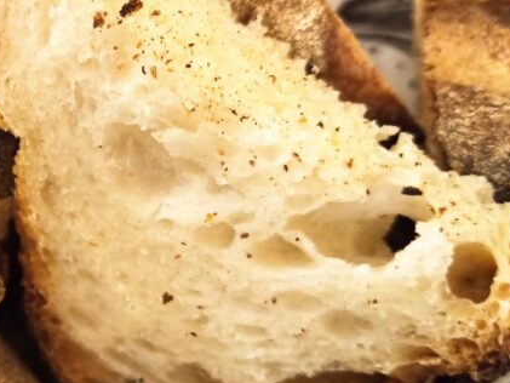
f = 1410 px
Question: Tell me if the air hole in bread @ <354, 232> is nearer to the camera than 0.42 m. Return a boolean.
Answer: true

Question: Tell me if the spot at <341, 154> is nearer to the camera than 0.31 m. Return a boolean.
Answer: true

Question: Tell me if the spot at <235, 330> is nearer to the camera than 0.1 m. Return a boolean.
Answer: false

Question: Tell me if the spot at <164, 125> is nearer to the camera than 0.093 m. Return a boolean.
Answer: false

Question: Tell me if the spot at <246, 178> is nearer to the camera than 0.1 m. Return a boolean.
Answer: false

